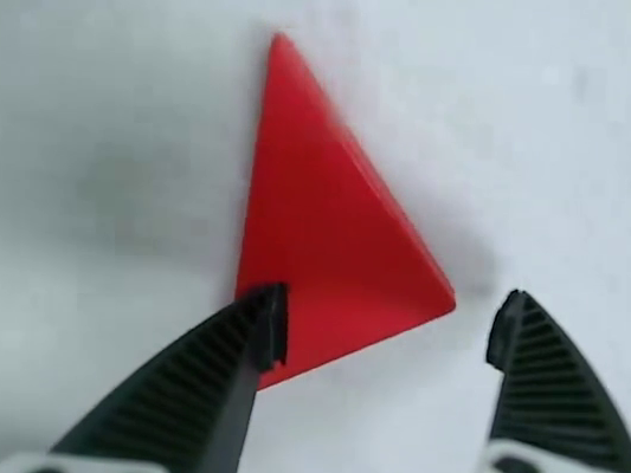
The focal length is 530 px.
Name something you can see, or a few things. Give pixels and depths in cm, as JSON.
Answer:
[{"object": "red triangle", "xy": [329, 235], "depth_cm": 11.6}]

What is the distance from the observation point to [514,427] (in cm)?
8.7

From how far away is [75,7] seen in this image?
0.310 ft

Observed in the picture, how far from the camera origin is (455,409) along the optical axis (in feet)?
0.47

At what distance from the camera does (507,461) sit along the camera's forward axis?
0.08 m

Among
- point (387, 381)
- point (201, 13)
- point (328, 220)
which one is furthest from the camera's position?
point (387, 381)

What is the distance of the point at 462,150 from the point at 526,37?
2.3 centimetres

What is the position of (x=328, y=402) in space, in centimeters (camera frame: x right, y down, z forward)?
(0.4, 4.6, 14.6)

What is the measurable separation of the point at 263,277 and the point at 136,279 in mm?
31

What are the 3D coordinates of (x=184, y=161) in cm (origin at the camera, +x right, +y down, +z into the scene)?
(-2.7, -1.6, 11.0)

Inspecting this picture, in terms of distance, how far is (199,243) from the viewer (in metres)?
0.12

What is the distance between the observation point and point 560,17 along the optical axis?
0.292ft

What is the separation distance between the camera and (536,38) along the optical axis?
0.09 metres

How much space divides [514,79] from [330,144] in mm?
35

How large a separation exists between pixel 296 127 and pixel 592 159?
57mm

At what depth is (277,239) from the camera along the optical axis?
0.391ft

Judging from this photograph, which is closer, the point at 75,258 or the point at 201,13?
the point at 201,13

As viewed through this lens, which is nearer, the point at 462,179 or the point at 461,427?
the point at 462,179
